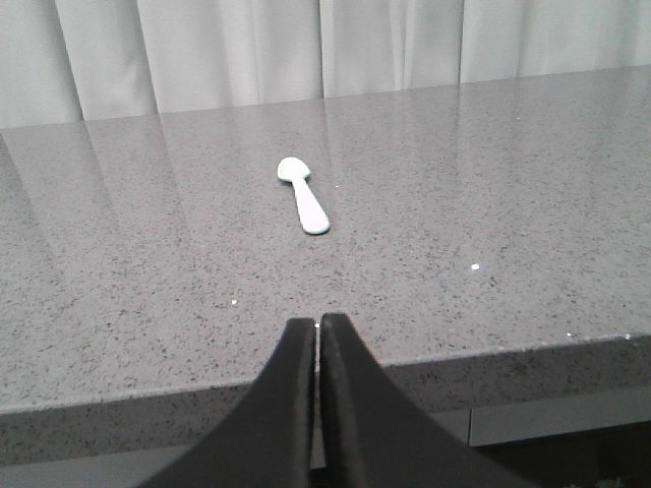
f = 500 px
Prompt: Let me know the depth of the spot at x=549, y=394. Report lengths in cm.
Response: approx. 28 cm

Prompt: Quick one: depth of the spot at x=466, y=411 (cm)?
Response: approx. 30 cm

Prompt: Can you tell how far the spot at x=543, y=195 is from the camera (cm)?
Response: approx. 43 cm

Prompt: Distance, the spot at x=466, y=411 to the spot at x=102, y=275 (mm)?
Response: approx. 265 mm

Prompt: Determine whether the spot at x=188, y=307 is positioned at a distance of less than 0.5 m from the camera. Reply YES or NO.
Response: YES

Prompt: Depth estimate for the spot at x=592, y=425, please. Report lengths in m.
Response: approx. 0.32 m

